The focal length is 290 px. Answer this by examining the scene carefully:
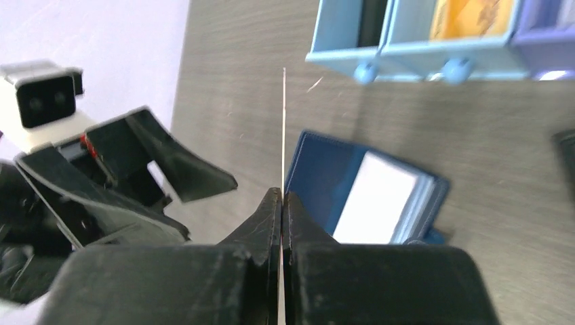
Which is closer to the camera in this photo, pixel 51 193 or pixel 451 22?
pixel 51 193

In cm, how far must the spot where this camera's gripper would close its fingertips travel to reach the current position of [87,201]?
14.2

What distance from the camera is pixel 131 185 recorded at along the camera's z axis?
25.5 centimetres

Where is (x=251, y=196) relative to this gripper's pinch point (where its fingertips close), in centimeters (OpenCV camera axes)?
(-5.2, 3.2, 28.4)

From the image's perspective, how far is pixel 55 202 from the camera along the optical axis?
7.92 inches

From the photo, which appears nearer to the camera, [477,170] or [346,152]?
[477,170]

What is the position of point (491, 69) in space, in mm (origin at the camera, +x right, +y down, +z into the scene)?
(143, -67, 206)

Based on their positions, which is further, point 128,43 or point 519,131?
point 128,43

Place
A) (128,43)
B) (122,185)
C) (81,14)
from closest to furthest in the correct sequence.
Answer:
(122,185), (81,14), (128,43)

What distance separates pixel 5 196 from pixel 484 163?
389mm

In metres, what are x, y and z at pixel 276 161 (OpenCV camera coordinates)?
(-0.016, -0.003, 0.396)

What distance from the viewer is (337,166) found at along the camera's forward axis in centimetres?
28.2

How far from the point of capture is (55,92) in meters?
0.224

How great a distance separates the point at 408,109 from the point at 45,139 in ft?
0.989

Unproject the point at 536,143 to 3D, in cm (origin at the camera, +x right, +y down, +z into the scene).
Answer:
(17.1, -1.4, 20.0)

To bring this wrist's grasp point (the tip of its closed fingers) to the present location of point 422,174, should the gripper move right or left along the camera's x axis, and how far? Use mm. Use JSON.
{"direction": "right", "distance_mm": 113}

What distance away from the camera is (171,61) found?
690mm

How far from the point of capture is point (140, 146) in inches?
10.48

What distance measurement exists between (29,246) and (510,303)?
0.410 meters

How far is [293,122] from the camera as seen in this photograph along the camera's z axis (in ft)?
1.234

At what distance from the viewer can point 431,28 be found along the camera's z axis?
0.796 ft

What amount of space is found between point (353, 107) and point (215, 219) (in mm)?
318

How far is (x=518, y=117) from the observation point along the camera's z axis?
0.682 ft

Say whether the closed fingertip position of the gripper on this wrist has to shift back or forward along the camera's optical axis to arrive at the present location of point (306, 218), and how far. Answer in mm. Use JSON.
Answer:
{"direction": "back", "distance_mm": 47}

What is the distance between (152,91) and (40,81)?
0.511m

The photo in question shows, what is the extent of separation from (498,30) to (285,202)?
0.207 metres

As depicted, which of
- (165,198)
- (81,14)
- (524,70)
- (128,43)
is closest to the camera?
(524,70)
